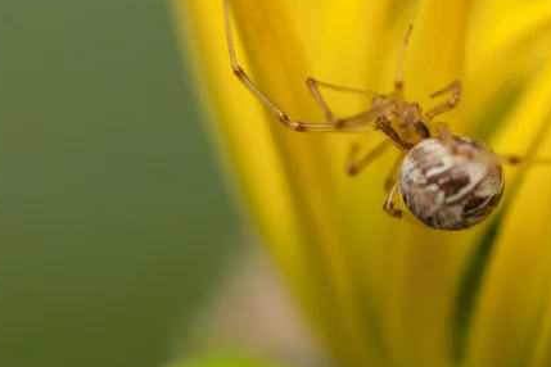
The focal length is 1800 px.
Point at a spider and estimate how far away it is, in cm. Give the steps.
Position in the image: (420, 141)
Endpoints: (227, 44), (500, 198)
Apparent span = √((500 − 227)² + (198 − 44)²) = 313 px
True span ≈ 1.1 cm
Depth = focal length × true span ÷ apparent span = 1800 × 1.1 ÷ 313 = 6.3 cm
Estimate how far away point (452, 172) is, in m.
0.061
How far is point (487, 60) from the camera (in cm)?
5.8
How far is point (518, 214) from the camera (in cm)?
5.6
